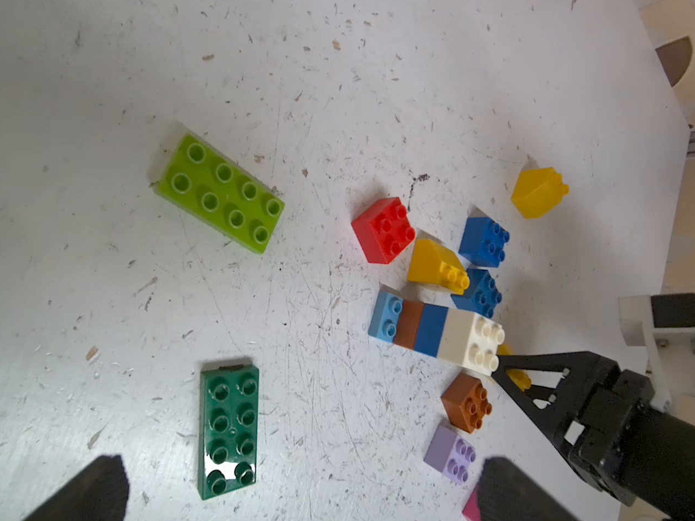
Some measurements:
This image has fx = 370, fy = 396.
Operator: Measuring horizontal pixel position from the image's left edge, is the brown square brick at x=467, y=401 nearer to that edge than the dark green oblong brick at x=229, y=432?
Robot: No
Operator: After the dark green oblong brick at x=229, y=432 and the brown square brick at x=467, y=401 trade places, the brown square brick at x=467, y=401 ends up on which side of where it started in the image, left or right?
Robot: Left
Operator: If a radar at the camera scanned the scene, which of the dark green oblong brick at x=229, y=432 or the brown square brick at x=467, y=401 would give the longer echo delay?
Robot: The brown square brick
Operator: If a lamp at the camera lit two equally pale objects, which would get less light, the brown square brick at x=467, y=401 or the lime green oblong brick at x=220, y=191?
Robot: The brown square brick
